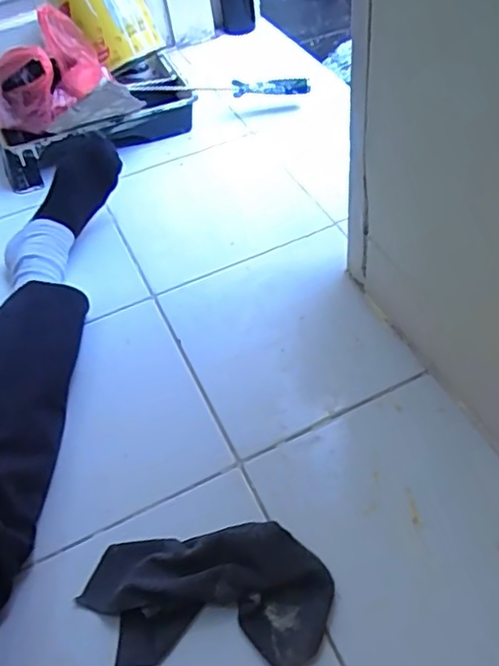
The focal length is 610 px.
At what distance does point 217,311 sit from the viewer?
83.2 centimetres

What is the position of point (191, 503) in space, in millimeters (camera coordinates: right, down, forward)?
(-62, 183, 658)

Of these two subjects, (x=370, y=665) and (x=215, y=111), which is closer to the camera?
(x=370, y=665)

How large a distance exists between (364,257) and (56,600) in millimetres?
528

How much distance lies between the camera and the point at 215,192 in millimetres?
1132

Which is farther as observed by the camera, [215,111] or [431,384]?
[215,111]

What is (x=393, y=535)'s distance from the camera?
2.041ft

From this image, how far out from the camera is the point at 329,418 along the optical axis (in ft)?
2.33

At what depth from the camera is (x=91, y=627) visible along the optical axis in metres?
0.59

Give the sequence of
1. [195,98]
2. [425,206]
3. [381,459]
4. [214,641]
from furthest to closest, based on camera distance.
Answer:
[195,98]
[425,206]
[381,459]
[214,641]

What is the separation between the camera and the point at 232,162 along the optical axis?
1.11m

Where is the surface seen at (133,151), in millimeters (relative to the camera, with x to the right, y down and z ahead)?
(-206, -324, 1096)

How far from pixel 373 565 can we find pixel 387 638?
7.5 centimetres

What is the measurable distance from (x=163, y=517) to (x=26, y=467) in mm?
151

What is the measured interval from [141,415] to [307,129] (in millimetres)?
727

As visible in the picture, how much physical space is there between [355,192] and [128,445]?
1.334 ft

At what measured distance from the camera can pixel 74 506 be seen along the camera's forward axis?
0.68 m

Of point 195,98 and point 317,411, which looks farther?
point 195,98

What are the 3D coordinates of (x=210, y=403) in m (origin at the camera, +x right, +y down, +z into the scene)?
(-0.047, 0.086, 0.750)

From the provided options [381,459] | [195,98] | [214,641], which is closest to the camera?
[214,641]

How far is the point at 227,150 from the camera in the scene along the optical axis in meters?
1.10

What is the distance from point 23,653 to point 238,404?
330 millimetres

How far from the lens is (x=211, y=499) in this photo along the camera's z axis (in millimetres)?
658
